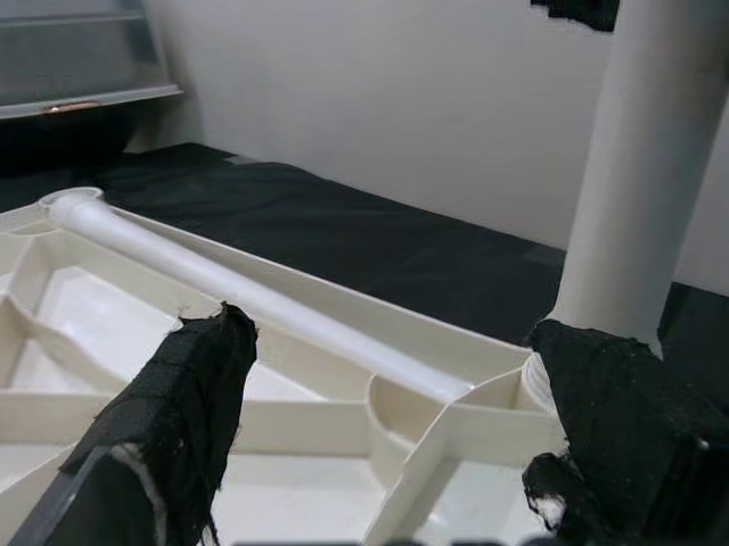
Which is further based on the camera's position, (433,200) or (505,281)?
(433,200)

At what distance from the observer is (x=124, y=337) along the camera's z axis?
0.991ft

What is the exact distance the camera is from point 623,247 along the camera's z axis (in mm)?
173

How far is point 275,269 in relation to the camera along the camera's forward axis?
309 mm

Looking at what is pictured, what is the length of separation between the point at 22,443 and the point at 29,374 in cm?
5.5

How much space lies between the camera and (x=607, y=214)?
172mm

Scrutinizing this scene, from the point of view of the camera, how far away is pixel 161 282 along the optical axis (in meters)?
0.331

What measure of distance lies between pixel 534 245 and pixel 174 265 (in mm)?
324

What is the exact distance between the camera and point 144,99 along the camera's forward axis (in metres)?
0.727

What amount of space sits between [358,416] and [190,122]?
0.794 metres

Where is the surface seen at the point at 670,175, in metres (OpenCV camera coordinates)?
(0.104, -0.035, 0.159)

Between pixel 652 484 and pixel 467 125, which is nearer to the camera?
pixel 652 484

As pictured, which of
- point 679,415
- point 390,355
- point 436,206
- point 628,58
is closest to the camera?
point 679,415

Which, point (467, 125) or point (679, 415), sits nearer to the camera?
point (679, 415)

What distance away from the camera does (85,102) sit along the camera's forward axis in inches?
25.93

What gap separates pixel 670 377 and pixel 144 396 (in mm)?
81

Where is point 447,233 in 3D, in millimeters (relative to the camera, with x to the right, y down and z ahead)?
(80, -42, 471)

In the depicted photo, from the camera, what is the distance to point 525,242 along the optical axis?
1.490 ft

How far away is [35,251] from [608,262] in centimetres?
41.7

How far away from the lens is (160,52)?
0.734 meters

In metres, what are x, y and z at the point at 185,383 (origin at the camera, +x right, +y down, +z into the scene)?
(-0.028, 0.016, 0.071)

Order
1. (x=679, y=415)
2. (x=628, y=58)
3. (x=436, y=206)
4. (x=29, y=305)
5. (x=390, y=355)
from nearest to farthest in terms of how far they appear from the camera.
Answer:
1. (x=679, y=415)
2. (x=628, y=58)
3. (x=390, y=355)
4. (x=29, y=305)
5. (x=436, y=206)

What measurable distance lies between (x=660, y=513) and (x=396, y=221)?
0.442 meters
